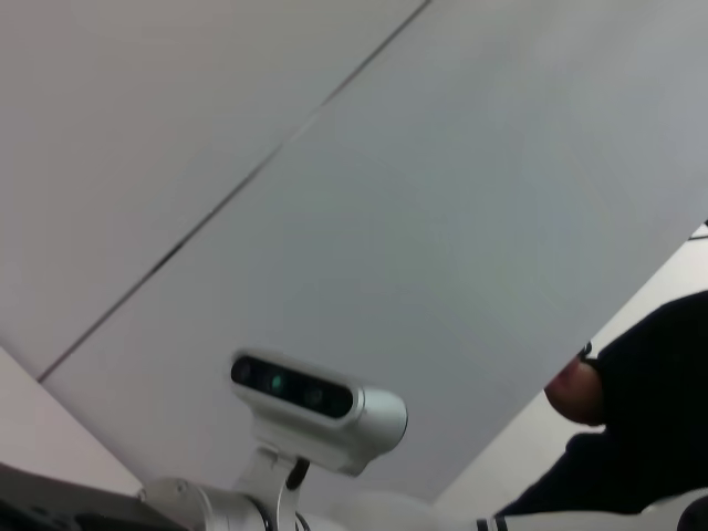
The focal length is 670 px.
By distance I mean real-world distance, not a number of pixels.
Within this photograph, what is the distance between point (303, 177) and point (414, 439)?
0.303 m

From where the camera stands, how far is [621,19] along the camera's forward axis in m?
0.728

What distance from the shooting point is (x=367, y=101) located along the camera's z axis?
0.712m

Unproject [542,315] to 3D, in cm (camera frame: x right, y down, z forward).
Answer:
(21.0, 4.9, 72.5)

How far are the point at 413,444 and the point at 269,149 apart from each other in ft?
1.140

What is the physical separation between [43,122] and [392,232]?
378 millimetres

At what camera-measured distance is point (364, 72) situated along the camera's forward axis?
71.3 centimetres

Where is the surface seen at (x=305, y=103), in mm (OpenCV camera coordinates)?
(-43, -175, 708)

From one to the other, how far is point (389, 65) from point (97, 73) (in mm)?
303

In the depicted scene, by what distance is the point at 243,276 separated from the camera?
702mm

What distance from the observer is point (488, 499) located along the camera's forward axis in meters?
1.840

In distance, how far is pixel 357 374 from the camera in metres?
0.710

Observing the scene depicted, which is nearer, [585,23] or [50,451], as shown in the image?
[50,451]

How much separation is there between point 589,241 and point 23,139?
60.2cm

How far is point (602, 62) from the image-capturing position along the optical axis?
726 millimetres

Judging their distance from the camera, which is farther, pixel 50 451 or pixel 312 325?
pixel 312 325

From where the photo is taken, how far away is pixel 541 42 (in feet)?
2.370

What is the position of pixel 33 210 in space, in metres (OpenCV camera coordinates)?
(-0.321, -0.061, 0.699)

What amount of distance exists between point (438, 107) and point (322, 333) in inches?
10.57

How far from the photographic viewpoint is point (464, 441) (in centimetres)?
72.6
